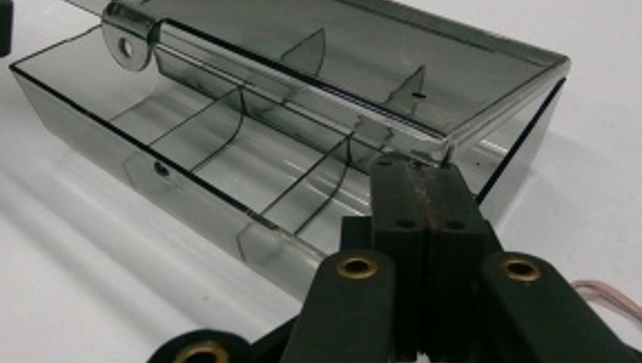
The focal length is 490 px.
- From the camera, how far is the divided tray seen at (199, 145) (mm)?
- 224 millimetres
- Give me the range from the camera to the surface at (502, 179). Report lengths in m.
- 0.147 metres
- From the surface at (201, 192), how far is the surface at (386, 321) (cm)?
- 10.2 centimetres
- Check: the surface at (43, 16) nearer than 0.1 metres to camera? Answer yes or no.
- No
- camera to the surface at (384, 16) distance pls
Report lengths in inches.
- 8.2 inches
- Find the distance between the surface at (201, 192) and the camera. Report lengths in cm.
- 15.1 centimetres
